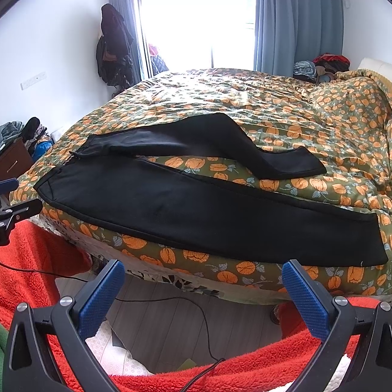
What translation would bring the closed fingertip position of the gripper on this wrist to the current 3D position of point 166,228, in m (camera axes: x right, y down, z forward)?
(-0.058, 0.012, 0.198)

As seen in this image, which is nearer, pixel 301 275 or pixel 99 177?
pixel 301 275

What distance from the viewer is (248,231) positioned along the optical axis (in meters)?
0.308

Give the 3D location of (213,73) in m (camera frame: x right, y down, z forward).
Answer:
(0.149, -1.125, 1.420)

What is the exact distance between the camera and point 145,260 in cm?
32.9

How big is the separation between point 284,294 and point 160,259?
0.245 meters

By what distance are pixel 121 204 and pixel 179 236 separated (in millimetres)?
149

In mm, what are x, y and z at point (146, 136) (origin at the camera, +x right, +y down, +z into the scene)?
(-164, -200, 582)

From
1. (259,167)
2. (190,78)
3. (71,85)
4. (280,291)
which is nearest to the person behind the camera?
(280,291)

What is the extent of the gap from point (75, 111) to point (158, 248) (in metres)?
2.457

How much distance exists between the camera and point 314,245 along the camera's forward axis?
0.271 meters

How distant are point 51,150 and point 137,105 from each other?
51.1cm

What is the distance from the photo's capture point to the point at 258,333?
532 mm

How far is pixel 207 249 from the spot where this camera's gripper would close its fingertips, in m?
0.175

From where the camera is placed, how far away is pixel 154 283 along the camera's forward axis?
71.6 cm

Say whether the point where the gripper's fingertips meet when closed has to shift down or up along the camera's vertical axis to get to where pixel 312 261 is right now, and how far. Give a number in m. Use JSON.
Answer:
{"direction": "down", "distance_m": 0.064}

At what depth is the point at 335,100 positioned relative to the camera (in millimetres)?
749

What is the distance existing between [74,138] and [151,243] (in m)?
0.740

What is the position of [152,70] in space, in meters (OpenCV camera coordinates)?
(-0.779, -2.211, 2.669)

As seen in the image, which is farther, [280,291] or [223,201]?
[223,201]

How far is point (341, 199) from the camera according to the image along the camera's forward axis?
33.7 centimetres

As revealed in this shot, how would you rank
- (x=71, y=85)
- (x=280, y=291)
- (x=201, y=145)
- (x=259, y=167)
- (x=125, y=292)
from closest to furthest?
(x=280, y=291)
(x=259, y=167)
(x=201, y=145)
(x=125, y=292)
(x=71, y=85)

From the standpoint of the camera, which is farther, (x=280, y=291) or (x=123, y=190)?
(x=123, y=190)

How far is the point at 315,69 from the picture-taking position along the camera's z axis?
1.535 meters

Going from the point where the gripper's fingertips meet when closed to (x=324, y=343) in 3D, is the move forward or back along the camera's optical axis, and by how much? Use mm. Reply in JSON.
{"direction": "back", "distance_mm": 87}

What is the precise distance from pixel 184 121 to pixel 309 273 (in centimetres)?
52.6

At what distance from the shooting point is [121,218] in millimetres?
344
